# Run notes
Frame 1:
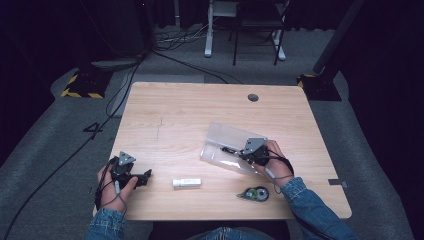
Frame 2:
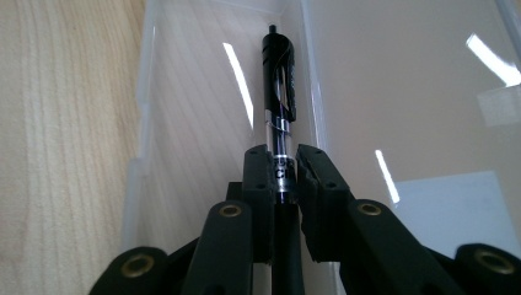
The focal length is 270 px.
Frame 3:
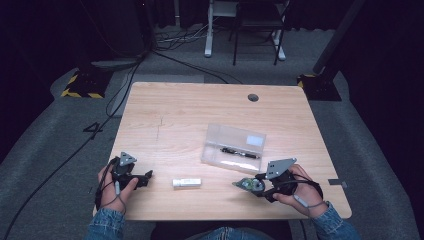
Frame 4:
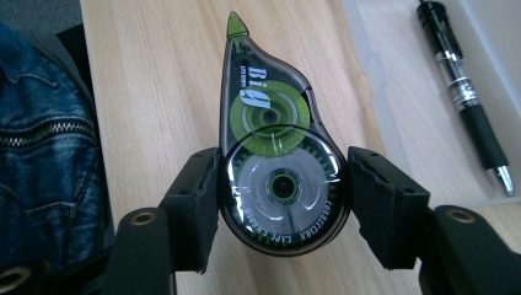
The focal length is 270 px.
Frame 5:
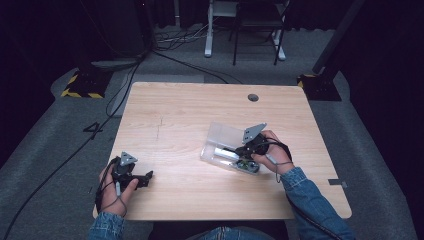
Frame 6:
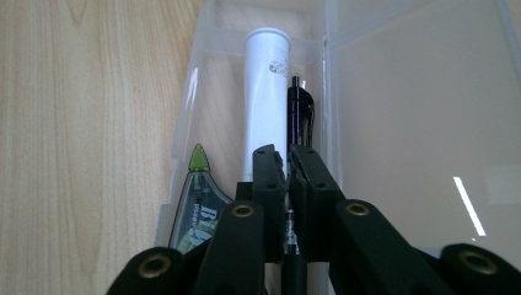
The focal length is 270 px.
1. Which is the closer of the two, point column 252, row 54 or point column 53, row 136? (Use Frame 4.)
point column 252, row 54
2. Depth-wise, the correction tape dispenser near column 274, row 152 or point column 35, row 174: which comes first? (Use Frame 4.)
correction tape dispenser near column 274, row 152
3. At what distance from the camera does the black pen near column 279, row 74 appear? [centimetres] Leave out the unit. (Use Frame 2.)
11.0
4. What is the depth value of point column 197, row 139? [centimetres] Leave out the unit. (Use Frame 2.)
11.6
